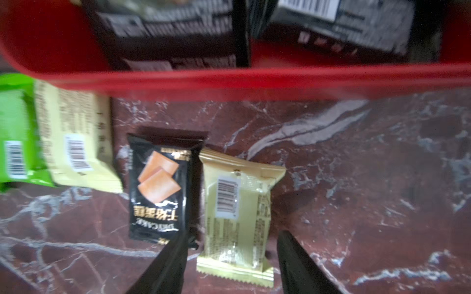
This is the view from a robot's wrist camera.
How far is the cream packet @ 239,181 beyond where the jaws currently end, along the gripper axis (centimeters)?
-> 1.7 centimeters
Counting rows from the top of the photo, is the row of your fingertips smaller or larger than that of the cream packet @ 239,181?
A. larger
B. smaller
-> A.
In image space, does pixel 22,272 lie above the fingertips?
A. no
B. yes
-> A.
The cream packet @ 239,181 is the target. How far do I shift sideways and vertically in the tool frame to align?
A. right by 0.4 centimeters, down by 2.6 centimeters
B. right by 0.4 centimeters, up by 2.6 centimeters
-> B.
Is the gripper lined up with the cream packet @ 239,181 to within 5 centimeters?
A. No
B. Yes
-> B.
